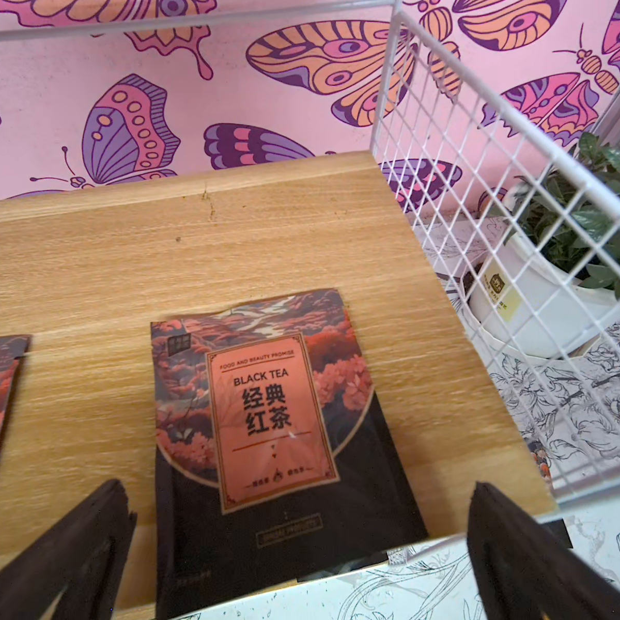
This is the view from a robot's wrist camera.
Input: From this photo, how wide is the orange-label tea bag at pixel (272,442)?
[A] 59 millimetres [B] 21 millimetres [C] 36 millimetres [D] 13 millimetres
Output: [C]
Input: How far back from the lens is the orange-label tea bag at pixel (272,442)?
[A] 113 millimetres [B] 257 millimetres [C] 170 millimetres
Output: [A]
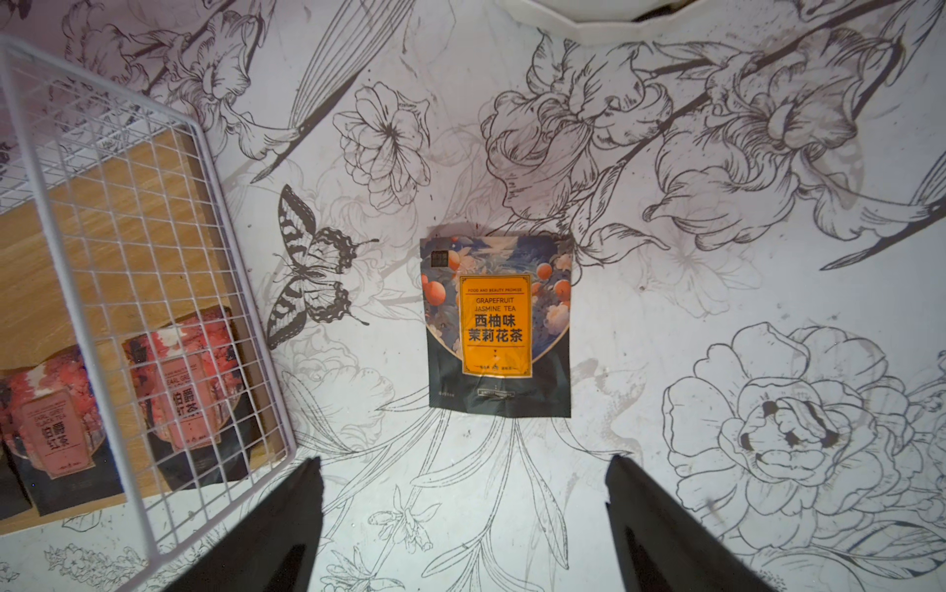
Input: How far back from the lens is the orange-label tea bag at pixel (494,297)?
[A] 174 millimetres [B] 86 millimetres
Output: [A]
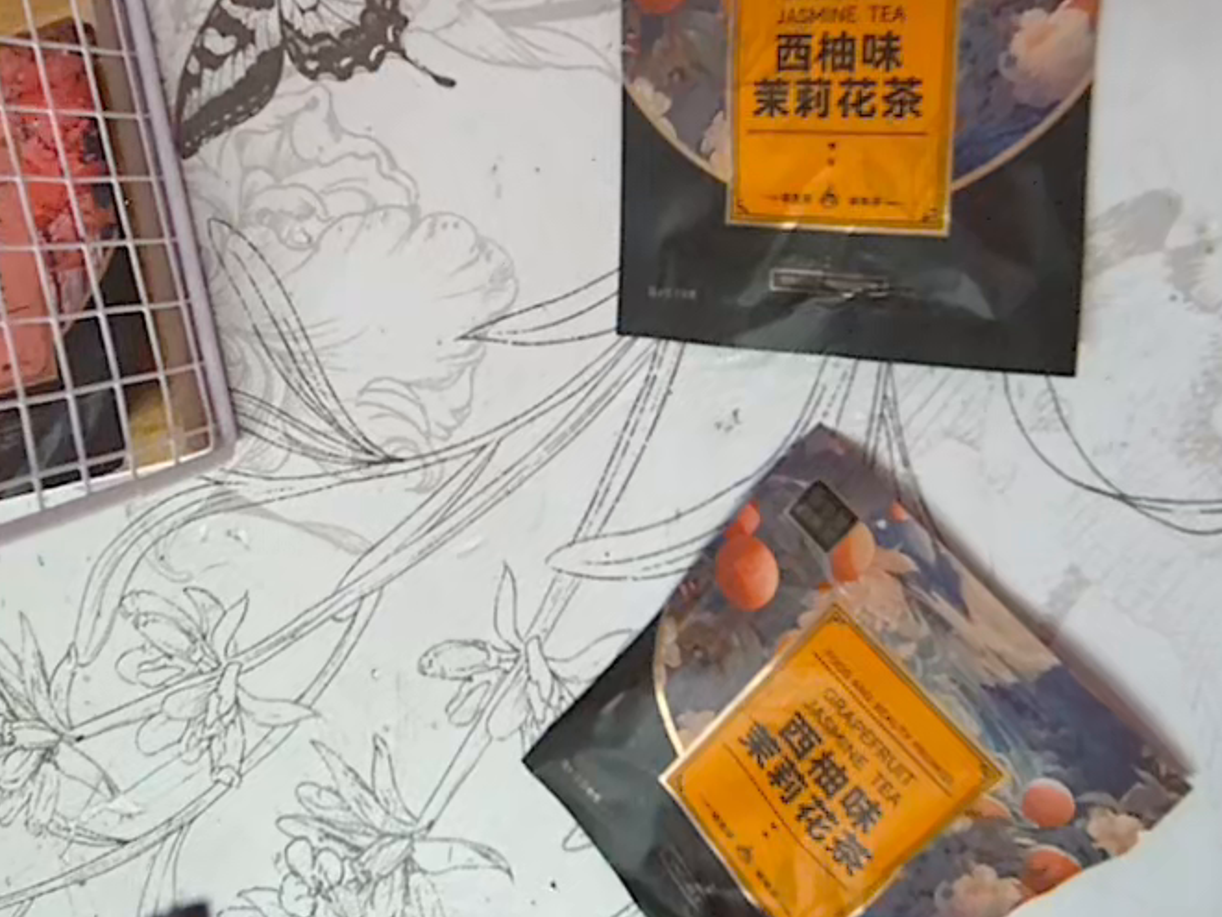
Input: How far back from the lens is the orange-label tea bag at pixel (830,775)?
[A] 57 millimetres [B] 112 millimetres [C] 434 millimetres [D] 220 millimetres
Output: [D]
